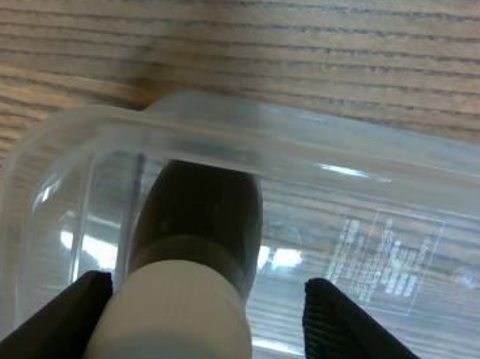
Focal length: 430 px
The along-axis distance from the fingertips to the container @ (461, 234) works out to 7.6 cm.
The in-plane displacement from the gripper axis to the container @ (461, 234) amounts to 11.1 cm right and 4.3 cm down.
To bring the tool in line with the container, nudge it right.
